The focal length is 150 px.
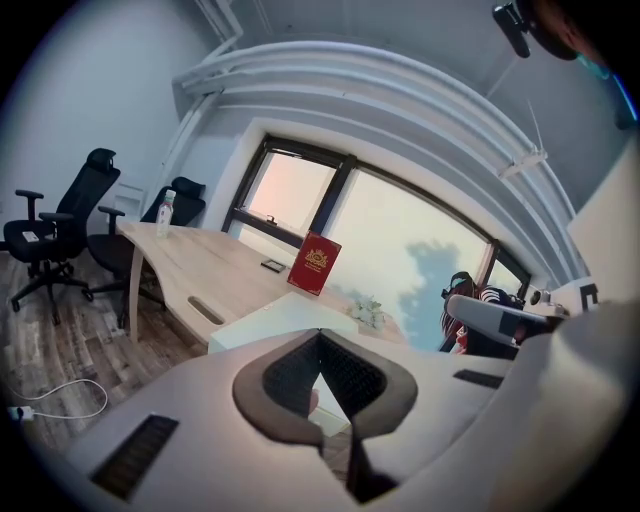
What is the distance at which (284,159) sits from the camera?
1368 mm

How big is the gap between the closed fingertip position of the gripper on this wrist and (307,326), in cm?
26.1

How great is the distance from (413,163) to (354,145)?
470mm

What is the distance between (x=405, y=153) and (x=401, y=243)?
2.409ft

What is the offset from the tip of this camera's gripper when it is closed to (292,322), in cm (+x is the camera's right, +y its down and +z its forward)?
(-6.9, 10.6, 22.1)

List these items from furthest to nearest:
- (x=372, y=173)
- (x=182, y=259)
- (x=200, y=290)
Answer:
(x=372, y=173) > (x=182, y=259) > (x=200, y=290)

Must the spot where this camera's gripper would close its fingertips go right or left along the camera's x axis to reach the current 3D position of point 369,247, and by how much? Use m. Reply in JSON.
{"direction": "right", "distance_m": 0.436}

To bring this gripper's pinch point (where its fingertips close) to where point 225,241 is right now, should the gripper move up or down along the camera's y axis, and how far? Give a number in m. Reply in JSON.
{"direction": "up", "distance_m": 0.137}

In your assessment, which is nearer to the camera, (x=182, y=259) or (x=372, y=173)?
(x=182, y=259)

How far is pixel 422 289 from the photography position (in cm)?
122.1

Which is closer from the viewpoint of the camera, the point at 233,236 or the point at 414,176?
the point at 414,176

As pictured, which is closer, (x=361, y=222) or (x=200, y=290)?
(x=200, y=290)

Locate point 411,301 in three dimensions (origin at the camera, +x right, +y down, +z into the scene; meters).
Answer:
(0.858, 0.439, 1.241)

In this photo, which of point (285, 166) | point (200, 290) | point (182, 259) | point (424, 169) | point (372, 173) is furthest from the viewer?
point (285, 166)

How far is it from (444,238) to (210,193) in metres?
2.169

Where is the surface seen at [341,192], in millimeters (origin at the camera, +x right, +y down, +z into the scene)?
(200, -548, 1276)

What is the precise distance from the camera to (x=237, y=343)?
0.678 ft

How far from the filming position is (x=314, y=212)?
134.0 cm

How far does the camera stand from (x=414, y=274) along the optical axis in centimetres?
123.1

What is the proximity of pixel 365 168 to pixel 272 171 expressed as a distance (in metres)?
0.910

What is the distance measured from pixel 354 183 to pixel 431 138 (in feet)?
2.401

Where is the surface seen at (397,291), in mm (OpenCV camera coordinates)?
(713, 339, 1261)

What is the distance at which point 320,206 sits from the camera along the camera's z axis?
1.241 meters

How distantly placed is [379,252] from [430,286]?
601 mm

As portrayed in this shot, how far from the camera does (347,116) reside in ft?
3.056

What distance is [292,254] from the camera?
136.6cm

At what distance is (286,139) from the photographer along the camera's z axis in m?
1.293
